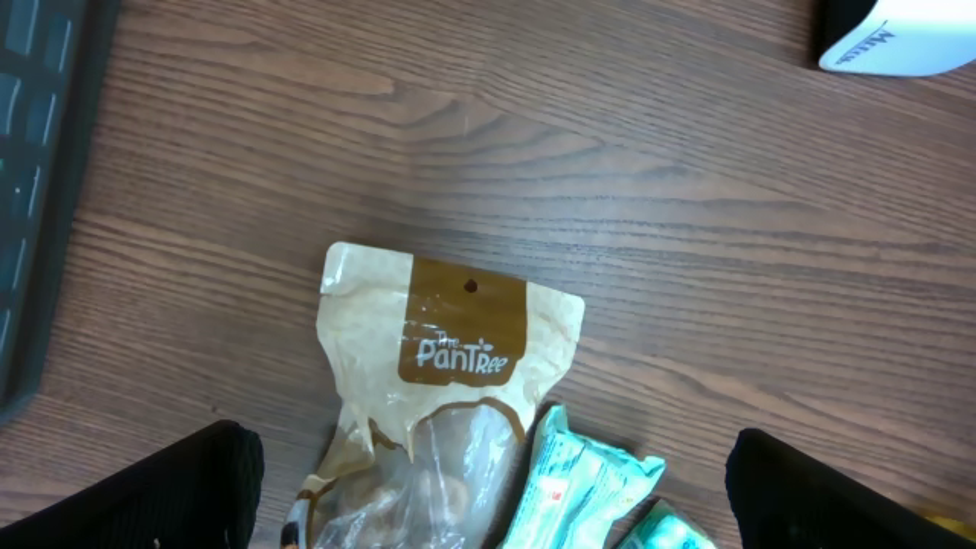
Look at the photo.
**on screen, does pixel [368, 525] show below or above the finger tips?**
below

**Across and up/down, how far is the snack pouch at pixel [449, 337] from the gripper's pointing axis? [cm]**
2 cm left, 7 cm down

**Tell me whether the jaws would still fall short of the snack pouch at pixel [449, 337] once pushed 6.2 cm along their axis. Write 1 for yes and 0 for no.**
1

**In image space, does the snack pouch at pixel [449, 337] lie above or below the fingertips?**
above

